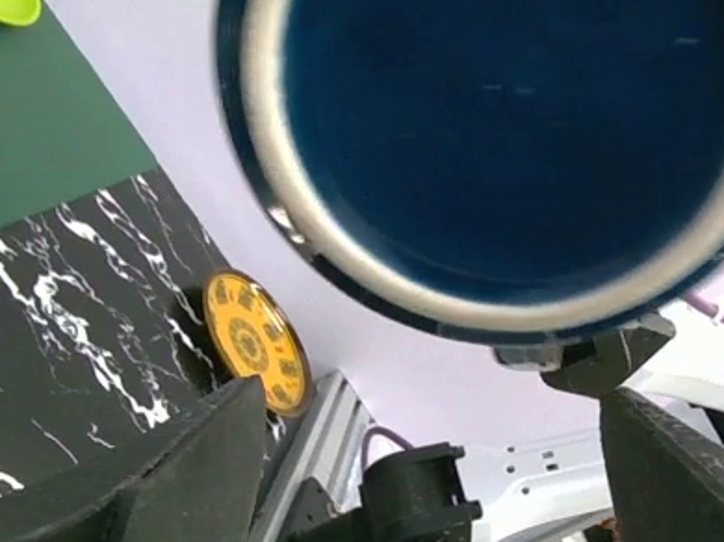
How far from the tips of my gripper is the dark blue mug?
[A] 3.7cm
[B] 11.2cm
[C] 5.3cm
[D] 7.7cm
D
